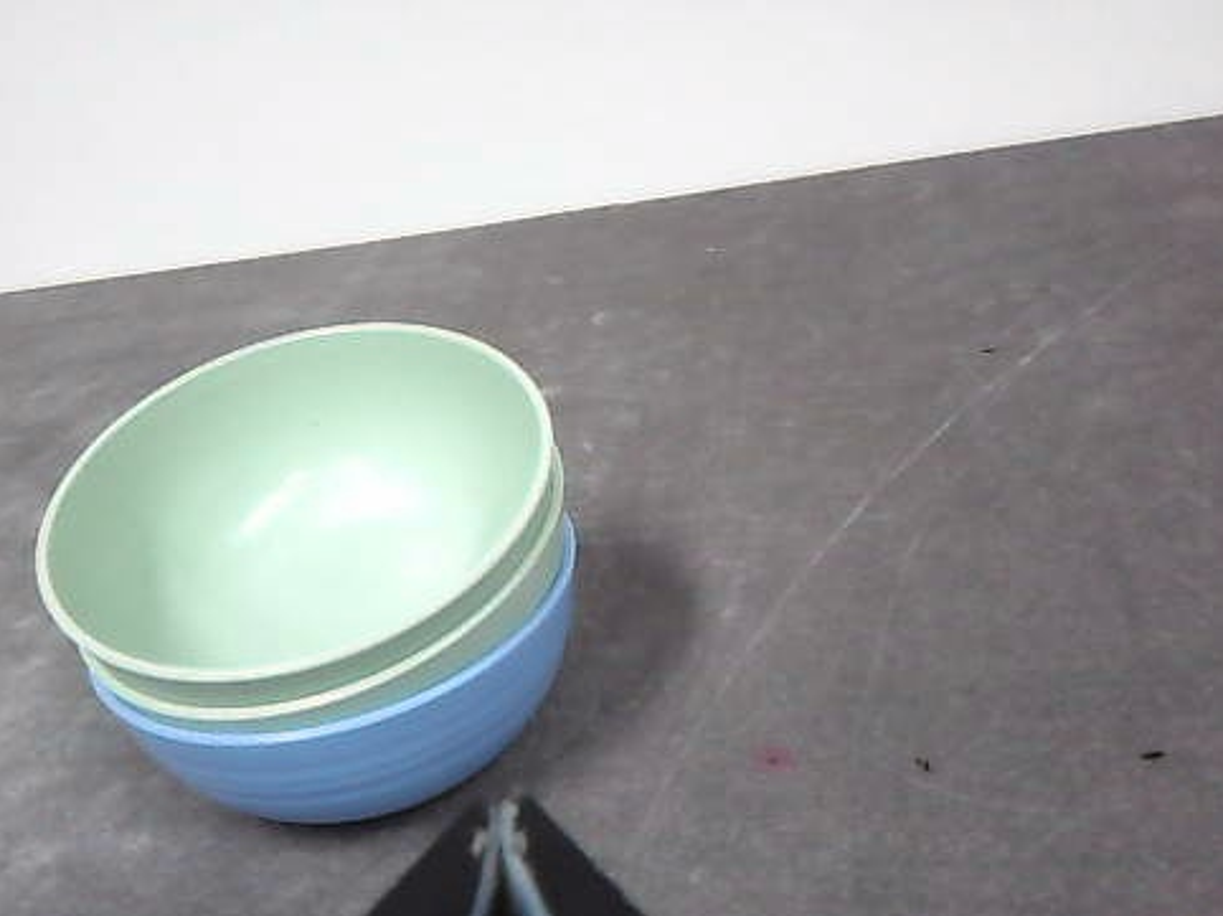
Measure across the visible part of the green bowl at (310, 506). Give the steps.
Actual size ≈ 13.0 cm
Edge pixels: (43, 599), (548, 431)
Size in the image = sqrt((548 - 43)^2 + (599 - 431)^2) = 532 px
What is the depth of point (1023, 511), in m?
0.375
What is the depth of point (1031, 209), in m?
0.586
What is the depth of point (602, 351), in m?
0.546
